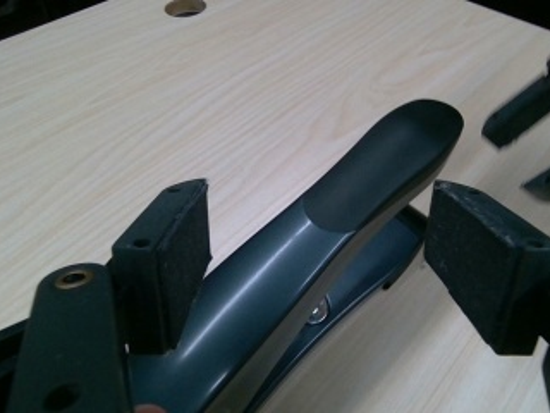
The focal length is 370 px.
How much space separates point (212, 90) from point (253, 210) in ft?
0.48

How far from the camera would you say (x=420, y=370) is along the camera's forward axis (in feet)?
0.65

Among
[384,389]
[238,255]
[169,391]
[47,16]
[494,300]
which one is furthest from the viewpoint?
[47,16]

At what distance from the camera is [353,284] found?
214mm

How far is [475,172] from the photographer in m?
0.28

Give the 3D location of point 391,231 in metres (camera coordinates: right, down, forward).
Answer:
(0.074, 0.016, 0.234)

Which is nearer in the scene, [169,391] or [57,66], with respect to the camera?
[169,391]

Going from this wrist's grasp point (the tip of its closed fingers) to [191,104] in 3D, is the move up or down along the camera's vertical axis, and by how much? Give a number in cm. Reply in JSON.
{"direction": "up", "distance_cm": 9.4}

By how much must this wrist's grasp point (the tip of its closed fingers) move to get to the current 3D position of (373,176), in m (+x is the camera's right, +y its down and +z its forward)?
(0.026, -0.015, 0.045)

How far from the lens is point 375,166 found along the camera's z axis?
15.8cm

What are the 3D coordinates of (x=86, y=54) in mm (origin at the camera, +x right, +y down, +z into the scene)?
(-194, -157, 394)

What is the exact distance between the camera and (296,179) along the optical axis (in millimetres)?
282

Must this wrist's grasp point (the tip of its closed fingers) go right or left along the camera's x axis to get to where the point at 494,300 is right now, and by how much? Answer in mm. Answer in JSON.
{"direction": "right", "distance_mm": 30}

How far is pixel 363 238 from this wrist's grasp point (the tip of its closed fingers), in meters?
0.05

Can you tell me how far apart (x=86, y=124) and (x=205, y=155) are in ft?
0.37

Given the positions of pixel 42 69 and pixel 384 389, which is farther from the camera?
pixel 42 69

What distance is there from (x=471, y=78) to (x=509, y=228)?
33.6cm

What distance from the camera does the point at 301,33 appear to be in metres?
0.41

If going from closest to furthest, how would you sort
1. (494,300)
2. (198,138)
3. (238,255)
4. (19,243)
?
(494,300)
(238,255)
(19,243)
(198,138)

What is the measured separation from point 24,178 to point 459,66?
1.313 ft

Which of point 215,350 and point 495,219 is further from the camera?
point 215,350

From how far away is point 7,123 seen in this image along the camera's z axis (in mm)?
333

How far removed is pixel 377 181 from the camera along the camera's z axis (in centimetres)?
15.4

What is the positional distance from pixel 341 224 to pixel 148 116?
0.802 ft

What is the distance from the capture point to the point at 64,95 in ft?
1.16

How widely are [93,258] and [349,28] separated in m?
0.35

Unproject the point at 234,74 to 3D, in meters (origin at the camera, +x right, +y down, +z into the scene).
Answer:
(-0.039, -0.128, 0.364)
